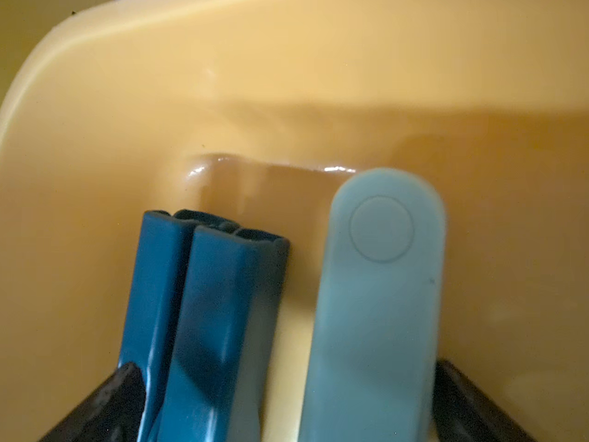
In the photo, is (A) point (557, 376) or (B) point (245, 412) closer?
(A) point (557, 376)

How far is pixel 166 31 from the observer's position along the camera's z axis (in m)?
0.066

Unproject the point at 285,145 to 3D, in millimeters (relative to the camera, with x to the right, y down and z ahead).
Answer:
(-3, -25, 105)

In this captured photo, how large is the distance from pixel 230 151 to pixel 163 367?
3.02 inches

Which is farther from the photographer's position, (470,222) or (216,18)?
(470,222)

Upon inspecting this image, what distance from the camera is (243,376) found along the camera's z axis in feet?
0.337

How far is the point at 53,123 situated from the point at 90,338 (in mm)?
79

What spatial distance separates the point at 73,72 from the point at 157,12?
0.042 metres

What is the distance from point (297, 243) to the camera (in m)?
0.119

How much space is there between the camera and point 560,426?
0.085 meters

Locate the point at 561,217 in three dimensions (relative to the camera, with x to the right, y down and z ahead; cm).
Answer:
(6.9, -0.1, 8.2)

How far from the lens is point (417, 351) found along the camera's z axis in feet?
0.248

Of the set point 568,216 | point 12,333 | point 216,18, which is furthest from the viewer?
point 12,333

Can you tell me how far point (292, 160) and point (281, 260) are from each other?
0.113 feet

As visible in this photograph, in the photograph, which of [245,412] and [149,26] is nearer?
[149,26]

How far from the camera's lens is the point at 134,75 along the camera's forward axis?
8.6cm

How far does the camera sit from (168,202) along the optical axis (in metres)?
0.142

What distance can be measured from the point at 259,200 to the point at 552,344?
0.099 metres

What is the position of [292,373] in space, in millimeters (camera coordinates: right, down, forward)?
(-1, 52, 119)

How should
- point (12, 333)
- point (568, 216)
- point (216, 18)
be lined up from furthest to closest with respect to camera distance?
point (12, 333) → point (568, 216) → point (216, 18)

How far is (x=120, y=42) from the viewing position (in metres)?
0.074

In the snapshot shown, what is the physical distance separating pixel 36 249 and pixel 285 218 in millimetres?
88

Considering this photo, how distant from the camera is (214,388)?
0.321ft
